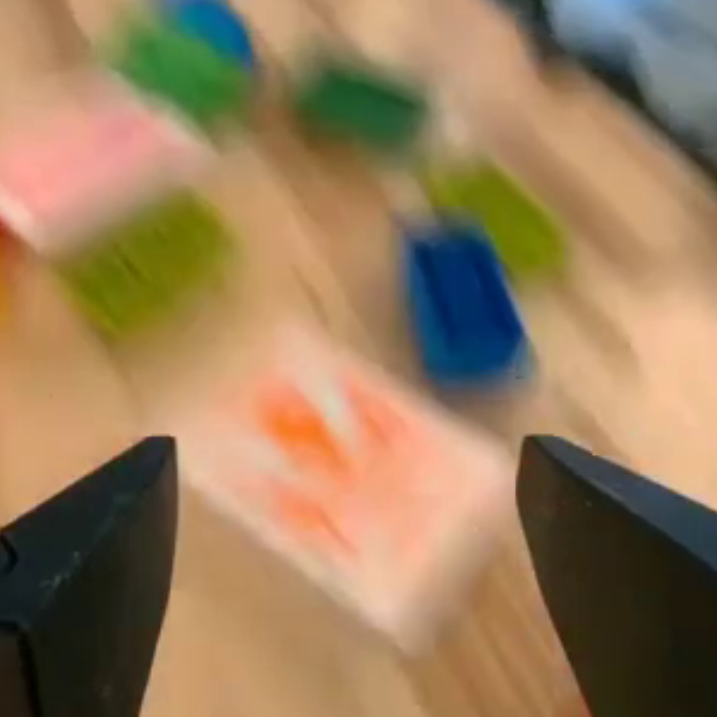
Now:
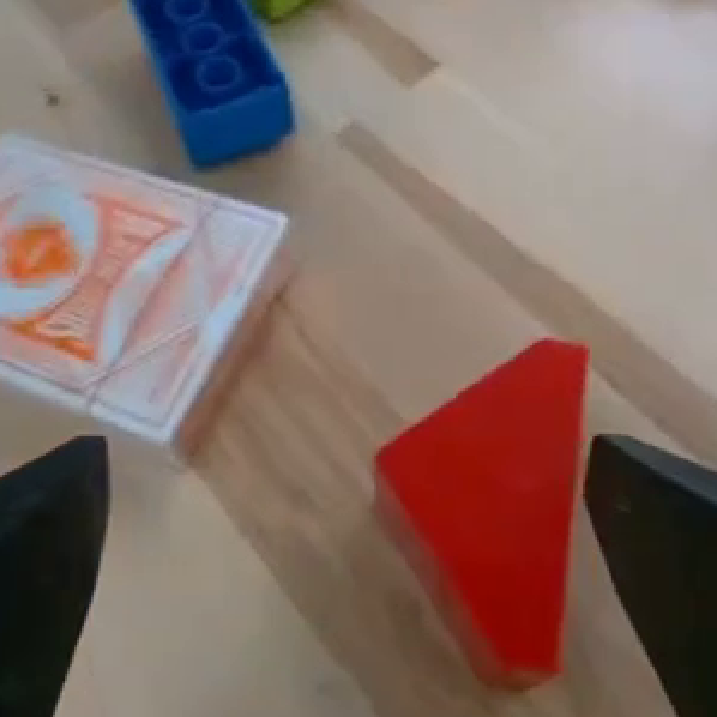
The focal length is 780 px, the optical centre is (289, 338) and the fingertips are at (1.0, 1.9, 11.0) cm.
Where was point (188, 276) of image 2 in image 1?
[420, 484]
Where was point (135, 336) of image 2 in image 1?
[373, 527]
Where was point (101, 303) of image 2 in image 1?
[347, 489]
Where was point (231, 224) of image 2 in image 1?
[465, 451]
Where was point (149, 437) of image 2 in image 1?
[370, 616]
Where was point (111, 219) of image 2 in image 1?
[363, 419]
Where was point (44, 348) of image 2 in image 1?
[294, 515]
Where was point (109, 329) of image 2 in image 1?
[351, 514]
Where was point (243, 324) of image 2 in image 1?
[461, 541]
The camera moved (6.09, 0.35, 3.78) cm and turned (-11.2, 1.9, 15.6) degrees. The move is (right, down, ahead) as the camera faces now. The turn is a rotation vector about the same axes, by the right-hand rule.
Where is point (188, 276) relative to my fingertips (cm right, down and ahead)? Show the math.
Same point in image 1: (420, 484)
Lens distortion: small
Without the rotation = (420, 484) rotated by (11.2, -1.9, -15.6) degrees = (406, 295)
Parallax in x = 406 - 188 = 218 px
Pixels from centre = 406 - 289 = 117 px
Depth = (focal length * move right - pixels from centre * move ahead) / parallax = (780 * 6.09 - 117 * 3.78) / 218 = (4750.2 - 442.26) / 218 = 4307.94 / 218 = 19.8 cm
Right of the camera = (x - centre x) * depth / focal length = (188 - 289) * 19.8 / 780 = -2.6 cm
Down from the camera = (y - centre y) * depth / focal length = (276 - 338) * 19.8 / 780 = -1.6 cm
Offset = (right, down, depth) - fingertips = (-2.6, -1.6, 19.8) - (1.0, 1.9, 11.0) = (-3.6, -3.5, 8.8) cm
Would the fingertips close on that exact spot? no
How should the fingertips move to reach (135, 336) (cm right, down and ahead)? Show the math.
Same point in image 1: (373, 527)
Lens distortion: small
Without the rotation = (373, 527) rotated by (11.2, -1.9, -15.6) degrees = (371, 347)
Parallax in x = 371 - 135 = 236 px
Pixels from centre = 371 - 289 = 82 px
Depth = (focal length * move right - pixels from centre * move ahead) / parallax = (780 * 6.09 - 82 * 3.78) / 236 = (4750.2 - 309.96) / 236 = 4440.24 / 236 = 18.8 cm
Right of the camera = (x - centre x) * depth / focal length = (135 - 289) * 18.8 / 780 = -3.7 cm
Down from the camera = (y - centre y) * depth / focal length = (336 - 338) * 18.8 / 780 = 0.0 cm
Offset = (right, down, depth) - fingertips = (-3.7, 0.0, 18.8) - (1.0, 1.9, 11.0) = (-4.7, -1.9, 7.8) cm
Would the fingertips close on that exact spot? no
